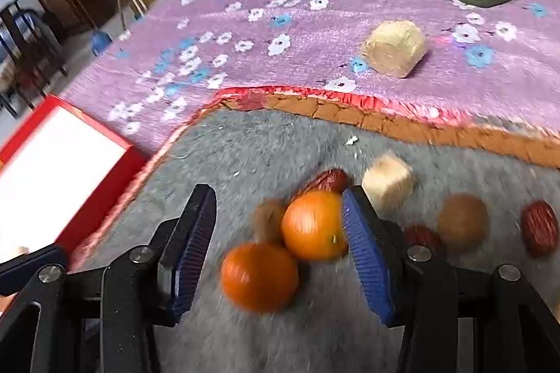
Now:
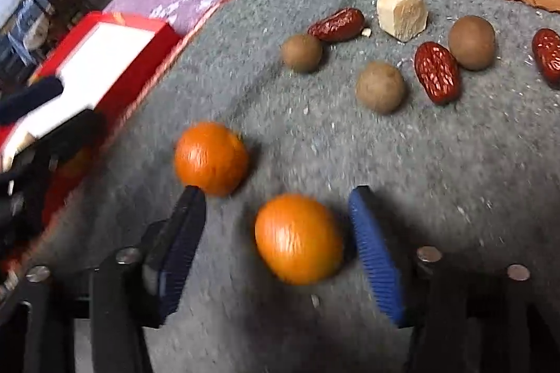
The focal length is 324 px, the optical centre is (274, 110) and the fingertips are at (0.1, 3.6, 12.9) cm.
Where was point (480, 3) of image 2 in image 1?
[470, 160]
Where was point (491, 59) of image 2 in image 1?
[479, 241]
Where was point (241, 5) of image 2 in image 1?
[210, 136]
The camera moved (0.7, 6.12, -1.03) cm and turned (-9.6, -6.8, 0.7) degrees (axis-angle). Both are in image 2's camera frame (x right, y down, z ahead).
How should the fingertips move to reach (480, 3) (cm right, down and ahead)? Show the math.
Match in image 1: (470, 160)
Lens distortion: too large to triangulate
Estimated depth ≈ 14.6 cm
Right of the camera ≈ 11.4 cm
Down from the camera ≈ -5.9 cm
Offset = (right, down, depth) - fingertips = (11.4, -5.9, 14.6) - (0.1, 3.6, 12.9) = (11.3, -9.5, 1.7) cm
Would the fingertips close on that exact spot? no
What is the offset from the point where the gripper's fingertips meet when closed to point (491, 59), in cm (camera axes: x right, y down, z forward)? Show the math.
Match in image 1: (479, 241)
Lens distortion: too large to triangulate
Estimated depth ≈ 12.1 cm
Right of the camera ≈ 9.7 cm
Down from the camera ≈ -2.3 cm
Offset = (right, down, depth) - fingertips = (9.7, -2.3, 12.1) - (0.1, 3.6, 12.9) = (9.6, -5.9, -0.8) cm
Would the fingertips close on that exact spot? no
